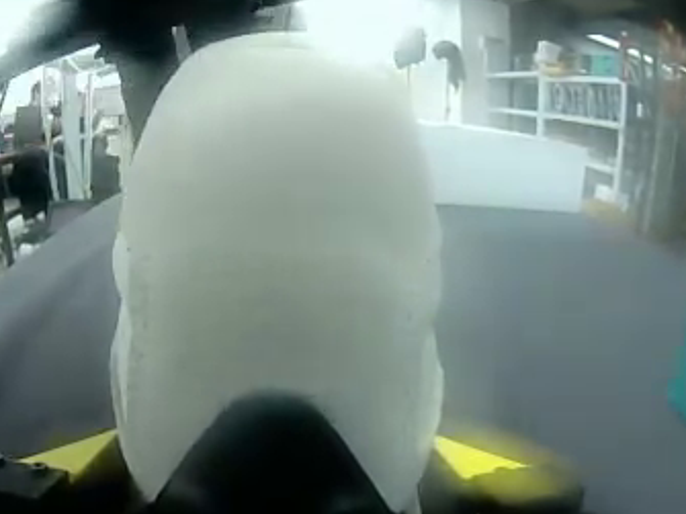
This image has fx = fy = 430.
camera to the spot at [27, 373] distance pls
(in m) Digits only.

0.155

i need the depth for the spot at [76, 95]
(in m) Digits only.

1.711

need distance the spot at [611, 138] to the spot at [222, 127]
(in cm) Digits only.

390.2

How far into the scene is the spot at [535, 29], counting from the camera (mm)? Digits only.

4453

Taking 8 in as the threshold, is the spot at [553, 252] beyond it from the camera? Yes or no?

Yes

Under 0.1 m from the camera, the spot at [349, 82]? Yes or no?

Yes

